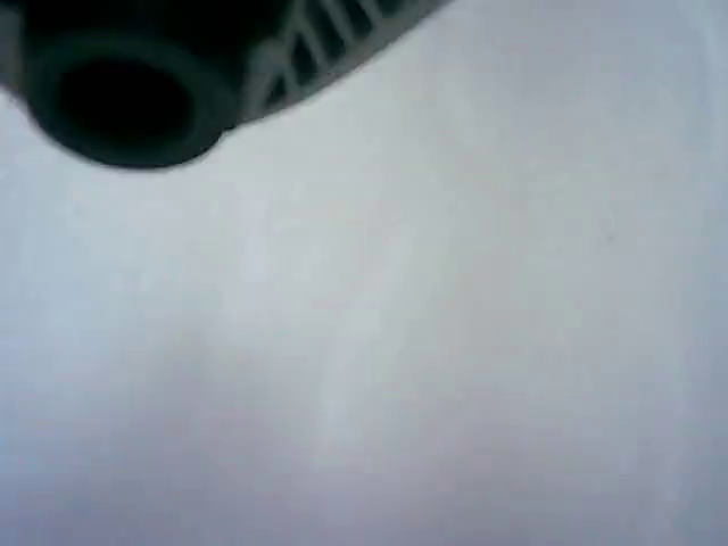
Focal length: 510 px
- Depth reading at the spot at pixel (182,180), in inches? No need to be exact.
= 7
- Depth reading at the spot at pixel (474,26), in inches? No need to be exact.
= 6
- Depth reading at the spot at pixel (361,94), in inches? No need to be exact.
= 7
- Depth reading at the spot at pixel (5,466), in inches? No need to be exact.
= 9
